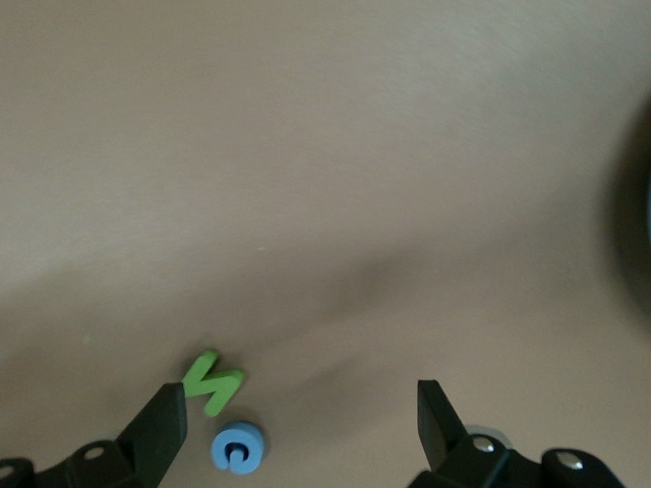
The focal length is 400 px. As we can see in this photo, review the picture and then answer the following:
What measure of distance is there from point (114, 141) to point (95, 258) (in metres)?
0.070

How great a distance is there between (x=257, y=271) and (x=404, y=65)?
13.7 centimetres

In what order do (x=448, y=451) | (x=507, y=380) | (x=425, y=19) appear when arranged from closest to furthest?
1. (x=448, y=451)
2. (x=425, y=19)
3. (x=507, y=380)

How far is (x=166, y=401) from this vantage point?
0.437 feet

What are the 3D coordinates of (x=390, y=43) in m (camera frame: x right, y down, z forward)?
(0.032, -0.104, 0.201)

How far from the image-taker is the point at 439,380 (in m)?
0.232

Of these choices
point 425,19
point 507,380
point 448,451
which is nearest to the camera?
point 448,451

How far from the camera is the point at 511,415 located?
0.233m

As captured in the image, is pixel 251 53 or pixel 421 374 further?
pixel 421 374

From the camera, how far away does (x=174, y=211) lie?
8.85 inches

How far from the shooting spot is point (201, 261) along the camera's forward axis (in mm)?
229

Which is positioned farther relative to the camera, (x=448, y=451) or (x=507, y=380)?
(x=507, y=380)

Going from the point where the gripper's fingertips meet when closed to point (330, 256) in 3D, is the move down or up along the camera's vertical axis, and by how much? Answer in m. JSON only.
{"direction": "up", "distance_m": 0.053}

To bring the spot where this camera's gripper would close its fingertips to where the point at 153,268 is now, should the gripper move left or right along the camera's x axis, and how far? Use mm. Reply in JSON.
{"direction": "left", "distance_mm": 93}

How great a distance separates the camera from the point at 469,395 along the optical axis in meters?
0.233

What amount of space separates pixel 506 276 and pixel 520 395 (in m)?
0.074

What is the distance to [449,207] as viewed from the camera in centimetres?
21.4

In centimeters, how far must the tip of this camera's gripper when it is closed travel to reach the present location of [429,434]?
5.6

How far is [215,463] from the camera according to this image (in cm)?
24.4

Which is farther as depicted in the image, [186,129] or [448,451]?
[186,129]

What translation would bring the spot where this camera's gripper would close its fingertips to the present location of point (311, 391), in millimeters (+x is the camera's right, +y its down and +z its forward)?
(1, 30, 76)

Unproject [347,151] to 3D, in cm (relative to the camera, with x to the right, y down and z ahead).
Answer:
(1.0, -5.1, 21.3)

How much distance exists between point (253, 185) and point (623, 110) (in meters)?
0.196

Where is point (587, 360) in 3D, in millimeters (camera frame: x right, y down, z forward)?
(149, 66, 224)

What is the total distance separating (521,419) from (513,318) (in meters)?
0.064

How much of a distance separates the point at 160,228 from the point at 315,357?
0.118 metres

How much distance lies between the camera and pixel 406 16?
0.652ft
